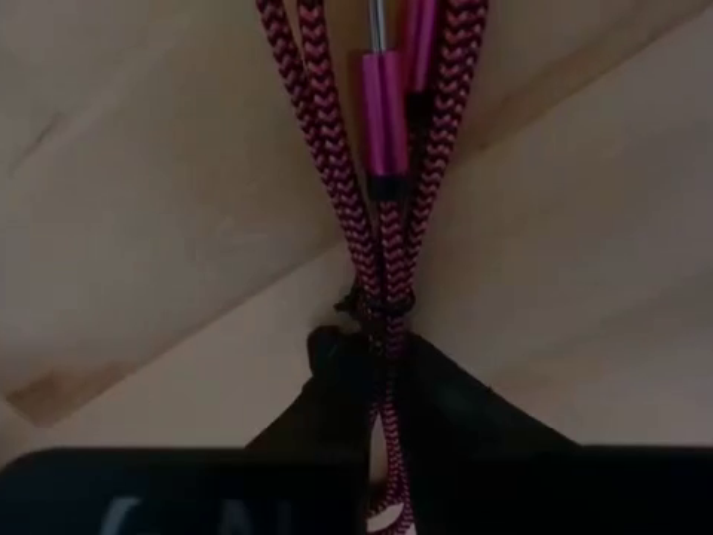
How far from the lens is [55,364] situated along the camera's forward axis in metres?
0.128

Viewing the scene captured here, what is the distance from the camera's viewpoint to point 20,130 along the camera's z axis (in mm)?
96

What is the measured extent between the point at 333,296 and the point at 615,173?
6.2 centimetres

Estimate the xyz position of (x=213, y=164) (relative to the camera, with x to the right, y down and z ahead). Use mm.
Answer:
(-29, -21, 97)

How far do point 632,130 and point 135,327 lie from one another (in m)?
0.117

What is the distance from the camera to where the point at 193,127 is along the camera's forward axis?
0.305 ft

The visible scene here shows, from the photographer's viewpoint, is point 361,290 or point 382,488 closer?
point 361,290

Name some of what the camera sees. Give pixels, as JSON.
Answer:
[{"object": "pink-and-black braided cable", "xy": [382, 177]}]

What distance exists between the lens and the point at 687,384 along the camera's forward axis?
114mm

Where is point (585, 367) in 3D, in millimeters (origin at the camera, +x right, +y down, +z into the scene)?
(54, 24, 114)

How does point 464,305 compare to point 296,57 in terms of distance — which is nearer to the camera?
point 296,57

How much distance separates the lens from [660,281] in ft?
0.334

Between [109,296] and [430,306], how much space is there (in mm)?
77

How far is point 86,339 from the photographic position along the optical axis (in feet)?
0.402

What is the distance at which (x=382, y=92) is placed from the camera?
7.4 centimetres

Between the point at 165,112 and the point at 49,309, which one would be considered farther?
the point at 49,309

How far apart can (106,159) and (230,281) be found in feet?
0.120

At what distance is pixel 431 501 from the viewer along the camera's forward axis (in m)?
0.074
